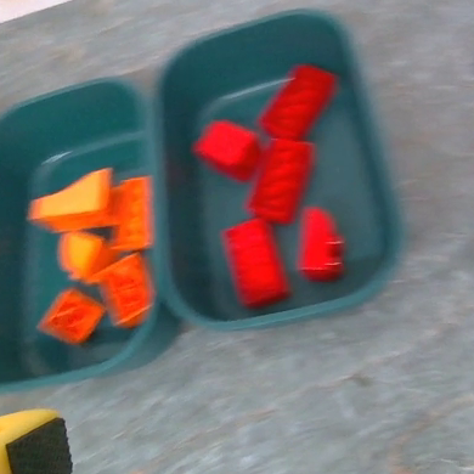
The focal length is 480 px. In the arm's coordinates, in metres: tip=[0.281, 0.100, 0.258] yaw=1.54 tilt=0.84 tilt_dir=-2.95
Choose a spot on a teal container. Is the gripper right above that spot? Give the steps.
Teal container: at (224, 75)
Spot straight below the gripper: (389, 430)
Gap right in the picture ~ -0.121 m
Gap up in the picture ~ 0.289 m
Picture right, in the arm's axes = (cos(yaw), sin(yaw)) = (cos(1.54), sin(1.54)) = (0.031, 1.000)
Picture up, in the arm's axes = (-sin(yaw), cos(yaw)) = (-1.000, 0.031)
Move = gap right * picture right + gap up * picture up = -0.121 * (0.031, 1.000) + 0.289 * (-1.000, 0.031) = (-0.293, -0.112) m
Target = tip + move = (0.281, 0.100) + (-0.293, -0.112) = (-0.012, -0.012) m
Distance to move = sqrt((-0.293)**2 + (-0.112)**2) = 0.314 m
Lined up (within 0.02 m)? 0.314 >= 0.02, so no
